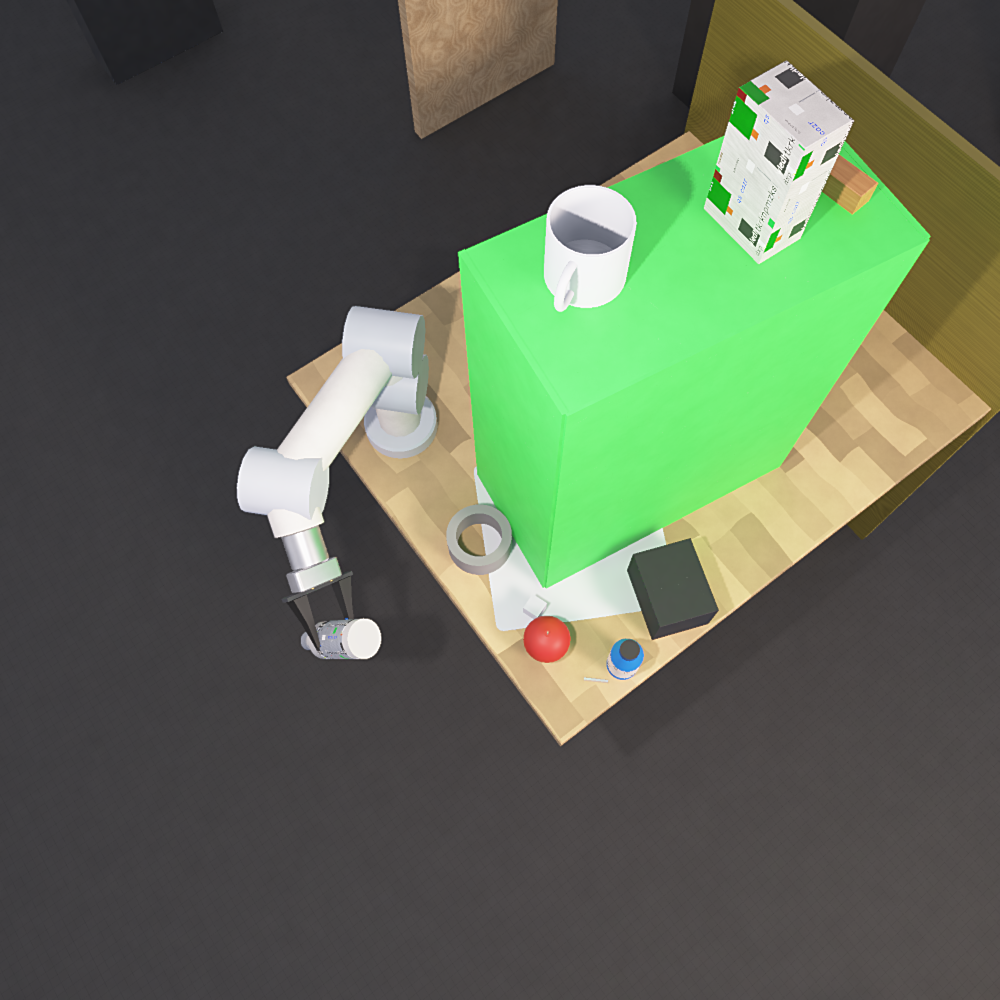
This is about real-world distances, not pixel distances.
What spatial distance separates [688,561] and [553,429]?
523 millimetres

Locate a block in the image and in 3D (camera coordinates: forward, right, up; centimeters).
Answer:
(848, 185), at (99.8, 38.9, 35.1)

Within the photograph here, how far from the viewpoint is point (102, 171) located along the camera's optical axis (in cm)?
269.3

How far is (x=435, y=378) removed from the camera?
1.642 metres

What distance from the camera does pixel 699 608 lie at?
1.382 meters

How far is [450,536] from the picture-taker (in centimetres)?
147.1

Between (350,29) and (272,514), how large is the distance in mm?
2245

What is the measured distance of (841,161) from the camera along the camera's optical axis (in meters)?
1.012

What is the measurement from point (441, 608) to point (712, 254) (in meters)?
1.330

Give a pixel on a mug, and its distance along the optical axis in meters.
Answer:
(589, 233), 0.996 meters

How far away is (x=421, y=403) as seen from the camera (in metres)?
1.465

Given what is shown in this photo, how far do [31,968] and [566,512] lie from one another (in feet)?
5.207

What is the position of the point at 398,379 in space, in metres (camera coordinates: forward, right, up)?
(1.399, -0.159, 0.188)

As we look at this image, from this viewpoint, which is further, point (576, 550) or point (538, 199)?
point (538, 199)

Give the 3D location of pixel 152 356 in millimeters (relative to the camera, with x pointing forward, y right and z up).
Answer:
(2441, -947, 391)

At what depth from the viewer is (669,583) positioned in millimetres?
1398

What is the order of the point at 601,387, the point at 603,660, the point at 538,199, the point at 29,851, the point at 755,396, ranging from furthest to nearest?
1. the point at 538,199
2. the point at 29,851
3. the point at 603,660
4. the point at 755,396
5. the point at 601,387

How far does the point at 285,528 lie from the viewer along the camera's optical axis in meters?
1.290

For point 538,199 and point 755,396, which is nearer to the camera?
point 755,396
